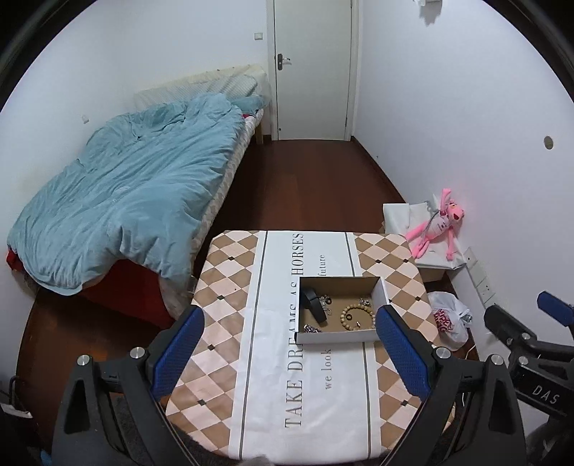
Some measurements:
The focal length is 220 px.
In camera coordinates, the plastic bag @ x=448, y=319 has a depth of 0.655 m.
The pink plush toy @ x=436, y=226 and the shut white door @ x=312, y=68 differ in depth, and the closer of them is the pink plush toy.
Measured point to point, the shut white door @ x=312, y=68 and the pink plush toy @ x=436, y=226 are 2.003 m apart.
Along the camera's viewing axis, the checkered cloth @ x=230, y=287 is 0.501 m out.
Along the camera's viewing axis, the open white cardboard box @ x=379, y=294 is 0.426 m out.
